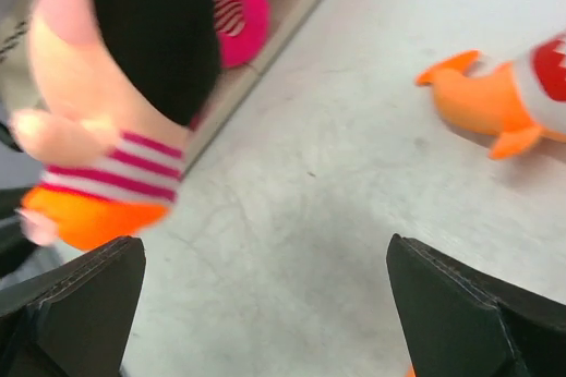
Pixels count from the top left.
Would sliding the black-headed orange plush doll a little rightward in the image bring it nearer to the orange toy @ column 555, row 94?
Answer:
yes
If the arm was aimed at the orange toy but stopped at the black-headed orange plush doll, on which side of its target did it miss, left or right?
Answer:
left
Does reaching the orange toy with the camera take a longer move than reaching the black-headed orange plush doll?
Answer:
yes
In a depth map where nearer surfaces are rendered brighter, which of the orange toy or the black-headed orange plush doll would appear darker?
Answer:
the orange toy
